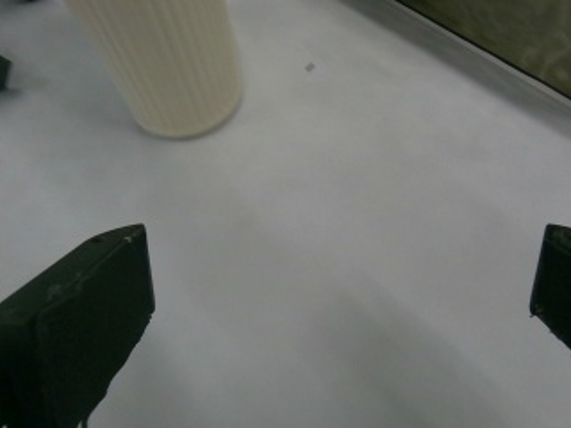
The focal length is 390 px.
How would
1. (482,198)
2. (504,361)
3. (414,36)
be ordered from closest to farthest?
(504,361), (482,198), (414,36)

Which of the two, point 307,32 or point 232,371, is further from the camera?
point 307,32

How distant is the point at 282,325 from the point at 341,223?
0.047 metres

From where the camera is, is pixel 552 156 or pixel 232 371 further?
pixel 552 156

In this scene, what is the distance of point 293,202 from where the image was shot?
6.59 inches

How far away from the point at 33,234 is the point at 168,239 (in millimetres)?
61

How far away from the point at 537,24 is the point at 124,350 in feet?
0.672

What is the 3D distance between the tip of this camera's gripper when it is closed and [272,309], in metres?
0.049

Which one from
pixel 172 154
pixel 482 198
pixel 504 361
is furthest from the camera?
pixel 172 154

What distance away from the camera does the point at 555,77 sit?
17.6 centimetres

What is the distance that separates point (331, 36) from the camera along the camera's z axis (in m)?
0.218

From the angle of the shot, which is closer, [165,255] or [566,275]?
[566,275]

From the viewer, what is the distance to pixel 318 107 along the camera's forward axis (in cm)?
19.2

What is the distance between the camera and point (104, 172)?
186 mm

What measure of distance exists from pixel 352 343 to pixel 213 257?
0.209ft

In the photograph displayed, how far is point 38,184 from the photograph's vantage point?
0.610 ft

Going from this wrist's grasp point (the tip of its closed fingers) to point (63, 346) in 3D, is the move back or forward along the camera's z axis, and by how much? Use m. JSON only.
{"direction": "back", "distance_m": 0.050}

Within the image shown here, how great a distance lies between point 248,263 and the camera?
156 millimetres

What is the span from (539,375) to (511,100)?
0.126 m

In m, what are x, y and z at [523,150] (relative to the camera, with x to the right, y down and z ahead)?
(0.107, -0.029, 0.168)

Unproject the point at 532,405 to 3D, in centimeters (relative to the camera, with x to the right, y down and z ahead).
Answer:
(8.1, 6.3, 12.1)

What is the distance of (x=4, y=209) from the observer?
0.591 ft

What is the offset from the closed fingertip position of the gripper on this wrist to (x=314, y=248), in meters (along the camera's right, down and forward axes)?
(-0.003, 0.008, 0.044)

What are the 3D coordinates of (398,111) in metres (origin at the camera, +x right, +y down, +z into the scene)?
(0.055, -0.050, 0.186)

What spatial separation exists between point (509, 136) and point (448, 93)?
1.43 inches

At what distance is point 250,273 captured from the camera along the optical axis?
15.3 cm

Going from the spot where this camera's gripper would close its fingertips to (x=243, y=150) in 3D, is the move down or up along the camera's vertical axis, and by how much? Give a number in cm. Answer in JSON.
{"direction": "up", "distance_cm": 3.6}
